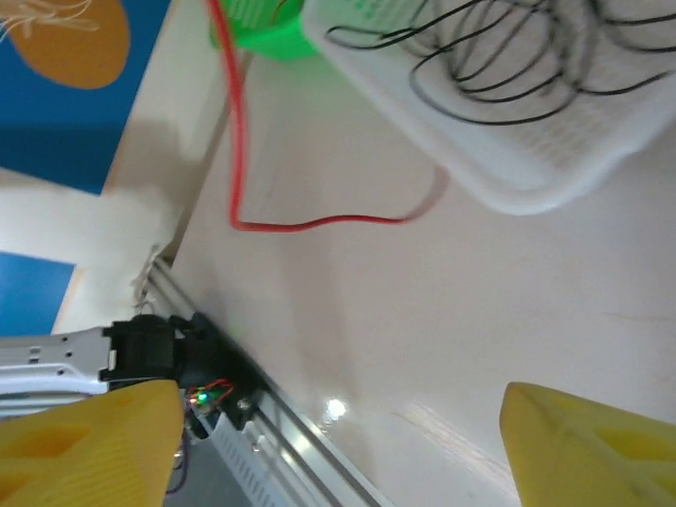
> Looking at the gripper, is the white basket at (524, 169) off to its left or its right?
Right for the white basket at (524, 169).
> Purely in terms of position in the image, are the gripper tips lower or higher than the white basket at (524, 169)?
The gripper tips are lower in the image.
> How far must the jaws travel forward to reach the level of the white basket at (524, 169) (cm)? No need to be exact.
The white basket at (524, 169) is 25 centimetres ahead.
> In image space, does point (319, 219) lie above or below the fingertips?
Point (319, 219) appears above the fingertips in the image.
